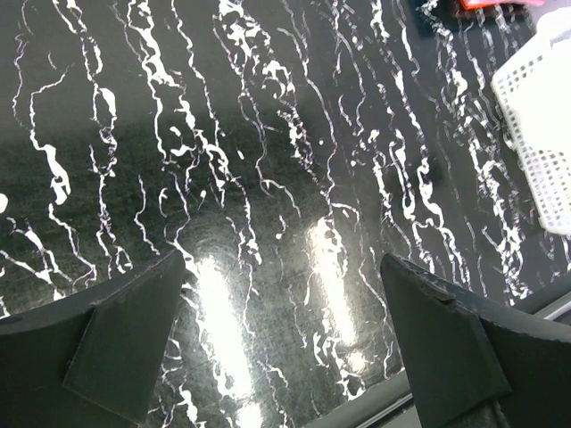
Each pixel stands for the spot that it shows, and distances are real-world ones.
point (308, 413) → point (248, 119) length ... 32 cm.
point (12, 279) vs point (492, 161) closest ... Point (12, 279).
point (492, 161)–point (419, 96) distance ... 16 cm.
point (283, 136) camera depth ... 39 cm.
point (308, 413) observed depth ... 36 cm.
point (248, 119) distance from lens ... 38 cm.
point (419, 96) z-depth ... 49 cm.
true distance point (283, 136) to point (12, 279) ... 28 cm.
